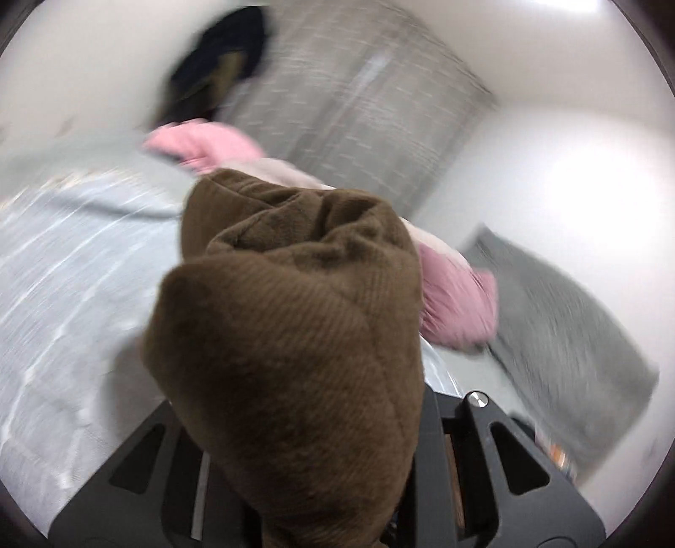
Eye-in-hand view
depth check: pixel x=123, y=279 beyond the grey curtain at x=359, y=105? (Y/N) N
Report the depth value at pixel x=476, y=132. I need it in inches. Pixel x=476, y=132 sits about 87.4 inches away.
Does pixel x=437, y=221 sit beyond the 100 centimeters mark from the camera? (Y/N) Y
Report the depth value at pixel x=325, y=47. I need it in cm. 166.4 centimeters.
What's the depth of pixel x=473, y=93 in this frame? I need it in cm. That's 203.5 centimeters.
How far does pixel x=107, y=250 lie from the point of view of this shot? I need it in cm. About 24.8 centimeters.
